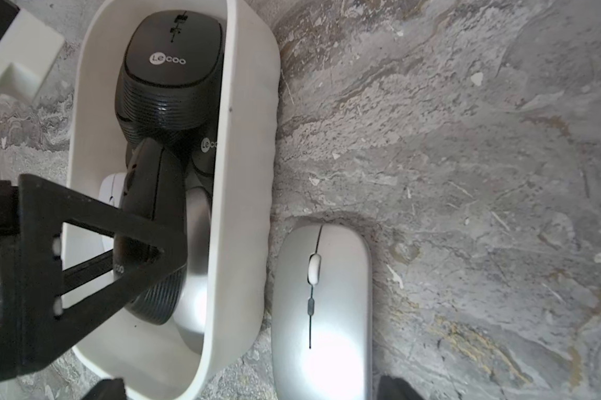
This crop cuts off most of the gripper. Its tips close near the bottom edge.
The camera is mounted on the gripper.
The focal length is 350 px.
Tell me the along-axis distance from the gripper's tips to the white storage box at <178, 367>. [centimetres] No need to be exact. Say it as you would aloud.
ten centimetres
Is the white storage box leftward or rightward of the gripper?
left
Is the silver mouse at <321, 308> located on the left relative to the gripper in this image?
no
